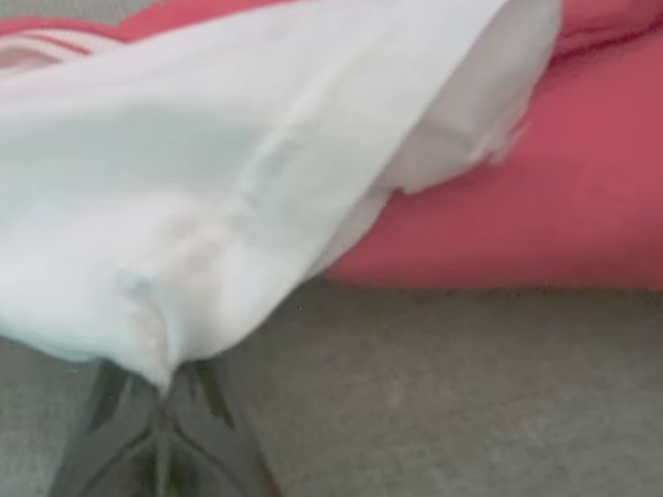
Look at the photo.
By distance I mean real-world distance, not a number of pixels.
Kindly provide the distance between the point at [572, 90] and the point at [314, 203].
~0.074 metres

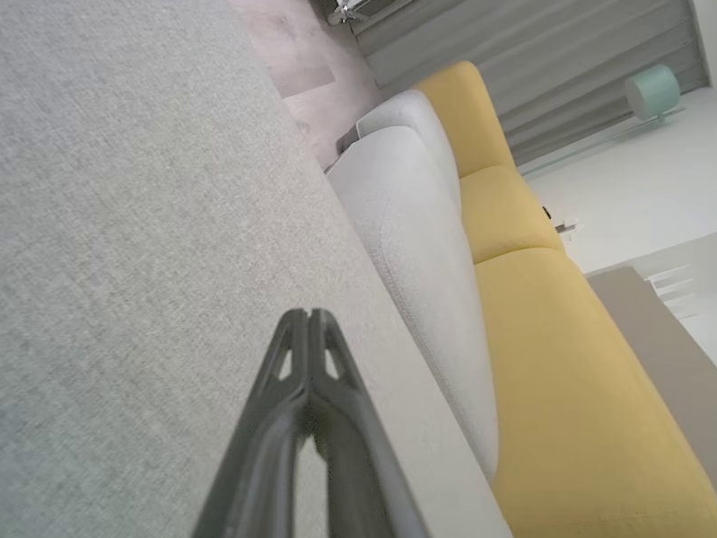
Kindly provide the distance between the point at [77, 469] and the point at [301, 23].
~2.268 metres

